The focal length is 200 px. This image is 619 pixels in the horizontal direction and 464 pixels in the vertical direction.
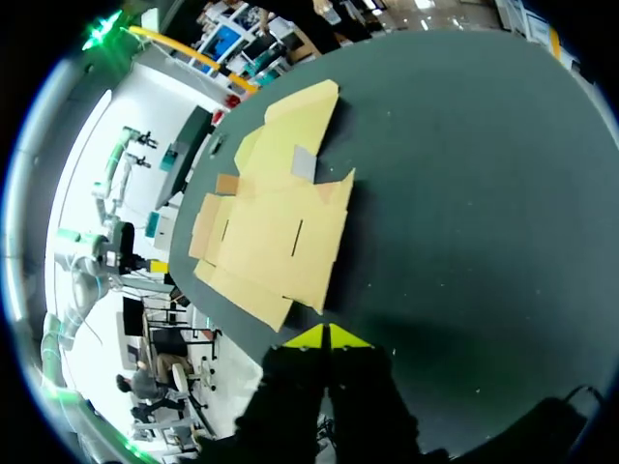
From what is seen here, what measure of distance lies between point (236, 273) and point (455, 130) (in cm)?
34.8

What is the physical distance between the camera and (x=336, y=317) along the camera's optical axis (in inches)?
7.30

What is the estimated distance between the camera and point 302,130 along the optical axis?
28.6 centimetres

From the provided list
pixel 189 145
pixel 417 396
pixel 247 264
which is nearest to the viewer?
pixel 417 396

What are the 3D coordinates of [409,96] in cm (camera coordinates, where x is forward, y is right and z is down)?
(18.9, 11.1, -19.7)

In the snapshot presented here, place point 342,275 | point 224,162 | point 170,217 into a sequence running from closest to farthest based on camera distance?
point 342,275 < point 224,162 < point 170,217

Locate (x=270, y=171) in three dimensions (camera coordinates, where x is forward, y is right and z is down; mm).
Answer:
(305, -87, -125)

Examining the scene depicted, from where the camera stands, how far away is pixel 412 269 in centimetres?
15.6

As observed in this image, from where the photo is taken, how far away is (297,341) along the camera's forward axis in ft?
0.289

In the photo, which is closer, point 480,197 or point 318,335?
point 318,335

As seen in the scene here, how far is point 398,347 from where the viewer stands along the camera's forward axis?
0.146 m

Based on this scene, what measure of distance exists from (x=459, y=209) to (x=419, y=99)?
0.519 ft

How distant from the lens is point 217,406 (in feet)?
5.045

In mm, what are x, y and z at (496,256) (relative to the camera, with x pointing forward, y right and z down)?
(116, 136, 7)

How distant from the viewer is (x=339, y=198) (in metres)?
0.198

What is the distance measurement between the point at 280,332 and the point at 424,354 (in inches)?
6.26

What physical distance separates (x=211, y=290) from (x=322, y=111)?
1.235 feet

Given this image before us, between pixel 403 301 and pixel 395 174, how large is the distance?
0.121 meters

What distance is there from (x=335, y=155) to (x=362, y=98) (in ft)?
0.369

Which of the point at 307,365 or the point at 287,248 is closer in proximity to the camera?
the point at 307,365

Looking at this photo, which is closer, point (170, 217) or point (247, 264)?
point (247, 264)

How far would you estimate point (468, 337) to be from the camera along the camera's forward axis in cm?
11.6

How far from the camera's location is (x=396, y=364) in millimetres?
143
